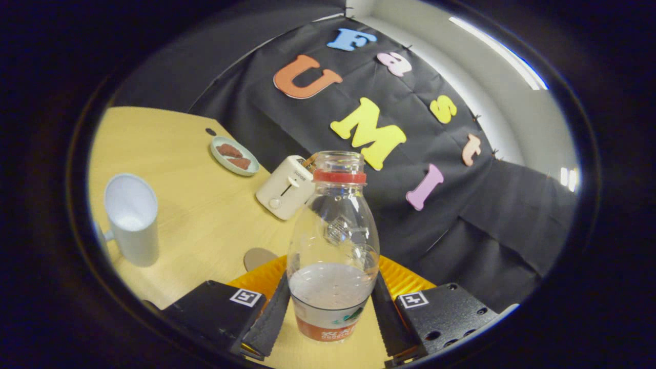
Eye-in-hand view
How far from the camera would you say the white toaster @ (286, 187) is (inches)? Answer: Maybe 15.3 inches.
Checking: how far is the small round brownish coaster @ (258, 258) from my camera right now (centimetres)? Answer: 23.5 centimetres.
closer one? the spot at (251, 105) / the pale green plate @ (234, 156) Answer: The closer one is the pale green plate @ (234, 156).
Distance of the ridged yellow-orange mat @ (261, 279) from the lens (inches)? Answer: Depth: 3.5 inches.
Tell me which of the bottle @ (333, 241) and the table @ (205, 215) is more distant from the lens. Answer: The table is deeper.
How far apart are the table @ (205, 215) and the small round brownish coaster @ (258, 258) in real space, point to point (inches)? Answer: ~4.7 inches
